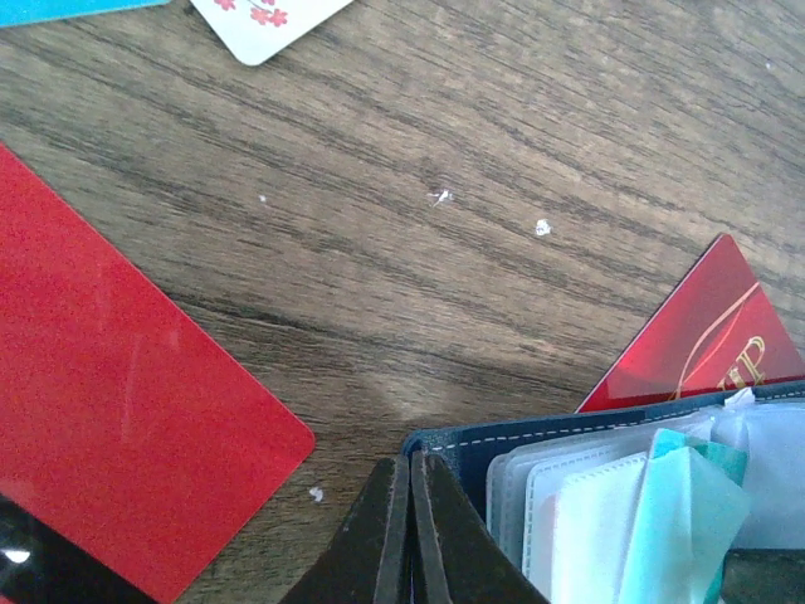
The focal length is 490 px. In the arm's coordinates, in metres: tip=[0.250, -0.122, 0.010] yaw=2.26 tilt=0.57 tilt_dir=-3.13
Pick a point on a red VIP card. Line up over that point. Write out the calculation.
Red VIP card: at (144, 446)
Spot straight below the gripper: (403, 479)
Gap right in the picture ~ -0.047 m
Gap up in the picture ~ 0.013 m
Picture right, in the arm's axes = (cos(yaw), sin(yaw)) = (cos(2.26), sin(2.26)) = (-0.636, 0.772)
Picture up, in the arm's axes = (-sin(yaw), cos(yaw)) = (-0.772, -0.636)
Move = gap right * picture right + gap up * picture up = -0.047 * (-0.636, 0.772) + 0.013 * (-0.772, -0.636) = (0.020, -0.045) m
Target = tip + move = (0.250, -0.122) + (0.020, -0.045) = (0.270, -0.167) m
Length of the move = sqrt(0.020**2 + (-0.045)**2) = 0.049 m
Lined up before moving (within 0.02 m)? 0.049 >= 0.02, so no
